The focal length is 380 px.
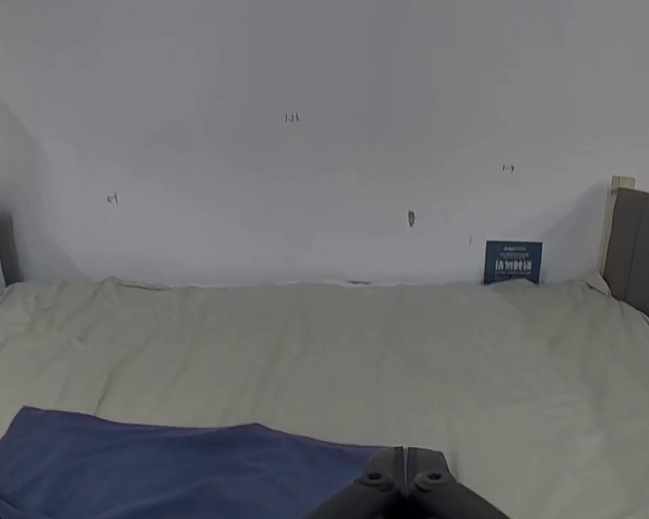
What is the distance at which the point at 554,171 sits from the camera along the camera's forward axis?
95.1 cm

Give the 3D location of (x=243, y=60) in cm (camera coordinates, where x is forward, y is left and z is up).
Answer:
(102.2, 25.7, 57.2)

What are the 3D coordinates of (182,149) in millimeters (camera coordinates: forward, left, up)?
(1118, 446, 335)

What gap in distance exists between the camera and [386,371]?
1.992ft

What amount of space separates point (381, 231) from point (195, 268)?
1.969 ft

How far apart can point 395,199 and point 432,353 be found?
529 mm

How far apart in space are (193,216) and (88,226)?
0.459m

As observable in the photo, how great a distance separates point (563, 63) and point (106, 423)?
1.338 m

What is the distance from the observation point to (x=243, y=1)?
0.975 meters

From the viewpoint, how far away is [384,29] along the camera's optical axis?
3.077ft

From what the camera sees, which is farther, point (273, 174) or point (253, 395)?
point (273, 174)

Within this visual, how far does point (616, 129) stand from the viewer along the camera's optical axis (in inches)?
34.45

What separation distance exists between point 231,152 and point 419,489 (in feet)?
3.689

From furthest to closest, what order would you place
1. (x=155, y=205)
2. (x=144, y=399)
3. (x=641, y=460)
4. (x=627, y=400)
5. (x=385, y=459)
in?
(x=155, y=205)
(x=144, y=399)
(x=627, y=400)
(x=641, y=460)
(x=385, y=459)

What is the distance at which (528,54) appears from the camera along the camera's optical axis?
2.890ft

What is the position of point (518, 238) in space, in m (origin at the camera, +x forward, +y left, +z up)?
(1.020, -0.564, 0.067)

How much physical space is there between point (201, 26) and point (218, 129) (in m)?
0.337

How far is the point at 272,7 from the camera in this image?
96.9 cm

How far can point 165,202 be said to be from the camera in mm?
1171

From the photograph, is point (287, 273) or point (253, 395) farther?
point (287, 273)

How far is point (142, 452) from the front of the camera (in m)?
0.436

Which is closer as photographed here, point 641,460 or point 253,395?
point 641,460

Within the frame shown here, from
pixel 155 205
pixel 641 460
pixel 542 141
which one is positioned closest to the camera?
pixel 641 460
